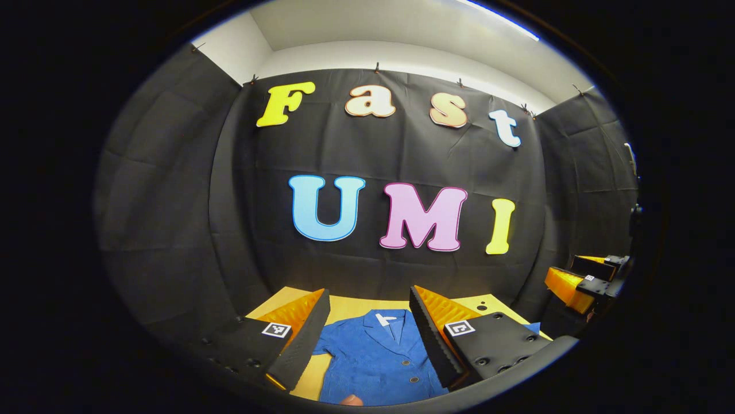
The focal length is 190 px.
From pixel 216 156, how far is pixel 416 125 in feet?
3.368

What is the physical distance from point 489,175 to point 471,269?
52.5cm

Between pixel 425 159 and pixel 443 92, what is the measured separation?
52.8 cm

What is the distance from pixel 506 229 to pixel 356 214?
2.496ft

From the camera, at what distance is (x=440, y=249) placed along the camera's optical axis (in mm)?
756

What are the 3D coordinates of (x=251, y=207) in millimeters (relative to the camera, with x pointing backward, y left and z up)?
(-792, 571, 28)

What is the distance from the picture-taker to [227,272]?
73.1cm

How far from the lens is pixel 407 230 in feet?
2.503

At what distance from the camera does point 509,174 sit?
0.729m

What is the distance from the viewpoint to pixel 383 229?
77.5 centimetres

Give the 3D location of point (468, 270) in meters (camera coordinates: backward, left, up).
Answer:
(-0.743, -0.494, -0.318)

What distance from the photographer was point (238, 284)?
0.773 m

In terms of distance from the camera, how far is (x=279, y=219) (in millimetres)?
793

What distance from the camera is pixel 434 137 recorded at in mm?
742
